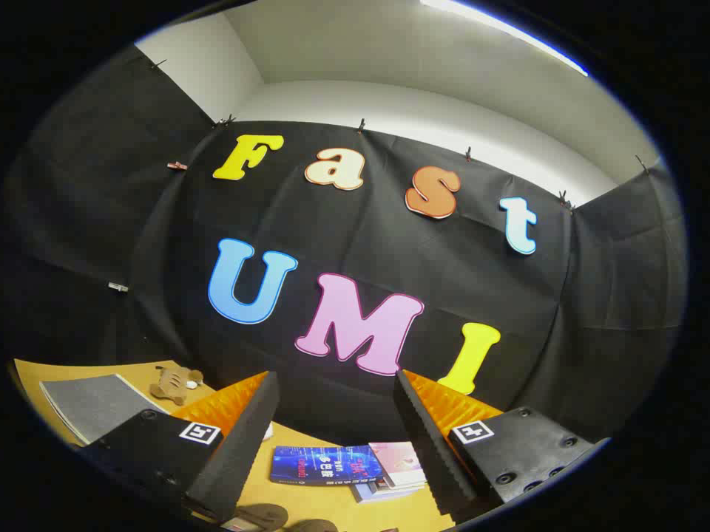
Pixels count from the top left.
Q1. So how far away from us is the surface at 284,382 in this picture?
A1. 28.1 inches

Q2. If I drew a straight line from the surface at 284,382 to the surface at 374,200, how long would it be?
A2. 31.6 inches

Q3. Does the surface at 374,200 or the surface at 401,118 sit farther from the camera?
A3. the surface at 401,118

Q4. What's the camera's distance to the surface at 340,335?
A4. 29.3 inches

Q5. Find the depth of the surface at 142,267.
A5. 33.3 inches

